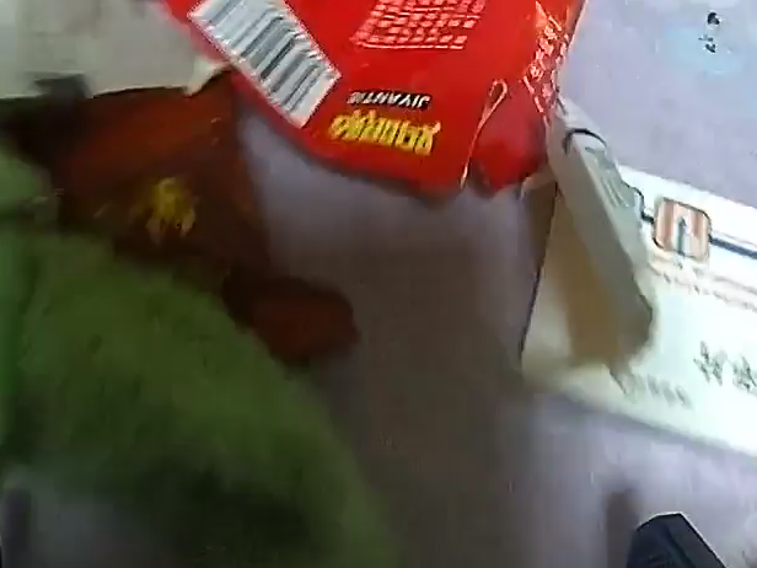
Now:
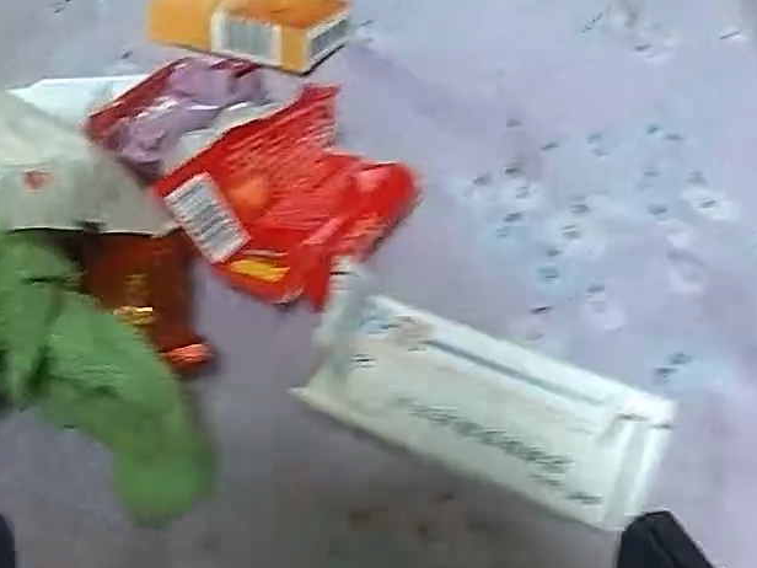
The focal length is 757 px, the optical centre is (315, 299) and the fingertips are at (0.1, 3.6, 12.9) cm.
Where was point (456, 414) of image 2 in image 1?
out of view
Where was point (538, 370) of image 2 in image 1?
out of view
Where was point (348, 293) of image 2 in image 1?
[595, 165]
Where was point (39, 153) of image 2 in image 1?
out of view
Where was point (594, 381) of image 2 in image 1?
out of view
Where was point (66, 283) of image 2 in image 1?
[35, 219]
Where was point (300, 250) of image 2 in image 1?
[453, 89]
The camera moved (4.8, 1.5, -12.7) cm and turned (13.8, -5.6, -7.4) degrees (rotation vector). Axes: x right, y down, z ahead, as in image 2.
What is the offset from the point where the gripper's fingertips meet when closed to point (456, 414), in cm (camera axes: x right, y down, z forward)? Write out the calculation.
In image 1: out of view, so can't triangulate
Depth by eye ≈ 22.5 cm
Right of the camera = (x − centre x) × depth ÷ focal length = (456 − 315) × 22.5 ÷ 757 = 4.2 cm
Down from the camera = (y − centre y) × depth ÷ focal length = (414 − 299) × 22.5 ÷ 757 = 3.4 cm
Offset = (right, down, depth) − fingertips = (4.2, 3.4, 22.5) − (0.1, 3.6, 12.9) = (4.1, -0.2, 9.6) cm
Would closing now pinch that exact spot? no
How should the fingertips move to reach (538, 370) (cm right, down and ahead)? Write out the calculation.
In image 1: out of view, so can't triangulate
Depth by eye ≈ 23.3 cm
Right of the camera ≈ 7.1 cm
Down from the camera ≈ 2.3 cm
Offset = (right, down, depth) − fingertips = (7.1, 2.3, 23.3) − (0.1, 3.6, 12.9) = (7.0, -1.3, 10.4) cm
Would closing now pinch that exact spot? no
